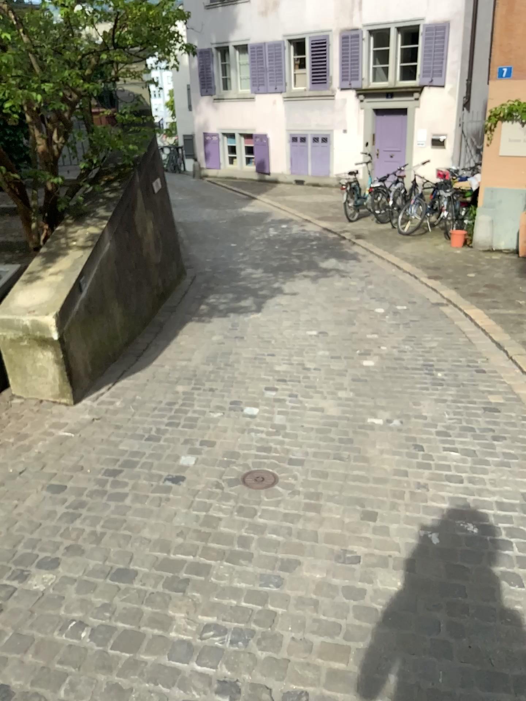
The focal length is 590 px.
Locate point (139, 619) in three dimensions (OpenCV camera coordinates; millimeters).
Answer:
(-421, 952, 2020)

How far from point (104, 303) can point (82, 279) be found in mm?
560

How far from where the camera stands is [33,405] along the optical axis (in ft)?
12.2

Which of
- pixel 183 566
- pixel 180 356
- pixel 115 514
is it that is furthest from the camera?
pixel 180 356

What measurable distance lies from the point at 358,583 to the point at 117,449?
1549 mm

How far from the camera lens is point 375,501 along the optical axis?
2.71 m

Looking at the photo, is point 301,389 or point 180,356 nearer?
point 301,389

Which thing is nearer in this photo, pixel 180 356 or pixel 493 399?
pixel 493 399

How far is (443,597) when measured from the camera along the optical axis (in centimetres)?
211

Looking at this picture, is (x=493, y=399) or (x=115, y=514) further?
(x=493, y=399)

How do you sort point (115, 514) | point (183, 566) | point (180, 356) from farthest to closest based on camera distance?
1. point (180, 356)
2. point (115, 514)
3. point (183, 566)

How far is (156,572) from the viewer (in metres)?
2.25

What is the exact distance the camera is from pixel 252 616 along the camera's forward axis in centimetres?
203

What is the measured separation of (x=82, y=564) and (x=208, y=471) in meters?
0.84

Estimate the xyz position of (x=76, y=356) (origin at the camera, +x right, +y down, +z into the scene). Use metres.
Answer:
(-1.19, 0.08, 3.78)

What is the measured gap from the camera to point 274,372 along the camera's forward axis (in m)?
4.39

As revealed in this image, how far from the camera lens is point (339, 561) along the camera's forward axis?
2.30 meters

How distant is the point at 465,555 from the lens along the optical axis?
233 centimetres

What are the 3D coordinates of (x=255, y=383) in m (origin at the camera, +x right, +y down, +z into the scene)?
(-0.05, 0.29, 4.17)

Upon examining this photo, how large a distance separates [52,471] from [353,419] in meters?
1.75

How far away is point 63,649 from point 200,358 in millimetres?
2889

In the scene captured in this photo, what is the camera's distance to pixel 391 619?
201 centimetres

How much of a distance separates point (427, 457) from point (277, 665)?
1590mm
